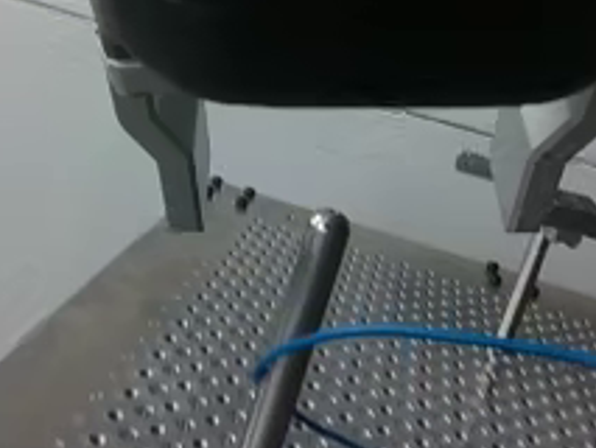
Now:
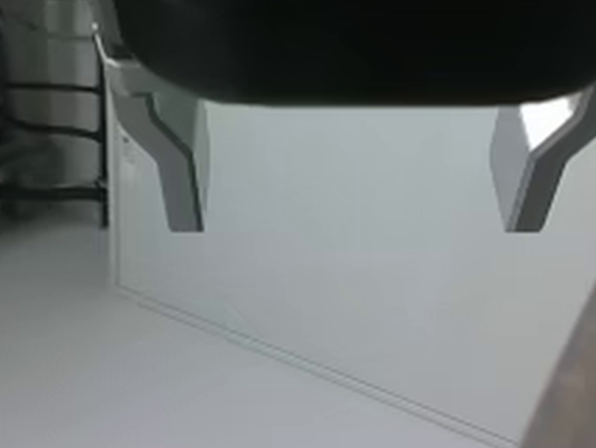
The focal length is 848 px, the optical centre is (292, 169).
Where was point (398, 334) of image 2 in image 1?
[3, 339]
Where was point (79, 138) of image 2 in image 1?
out of view
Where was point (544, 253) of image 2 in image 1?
hidden
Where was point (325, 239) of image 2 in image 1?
out of view
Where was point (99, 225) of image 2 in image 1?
out of view
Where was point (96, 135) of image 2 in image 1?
out of view
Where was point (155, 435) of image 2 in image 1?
out of view
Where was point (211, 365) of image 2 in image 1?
out of view
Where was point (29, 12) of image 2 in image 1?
out of view
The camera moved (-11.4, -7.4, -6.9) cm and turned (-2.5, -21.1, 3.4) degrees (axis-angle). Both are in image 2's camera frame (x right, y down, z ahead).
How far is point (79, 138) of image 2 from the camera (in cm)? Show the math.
In image 1: out of view, so can't triangulate
Depth: about 200.5 cm
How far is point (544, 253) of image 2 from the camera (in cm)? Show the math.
In image 1: hidden, so can't triangulate
Depth: about 133.8 cm
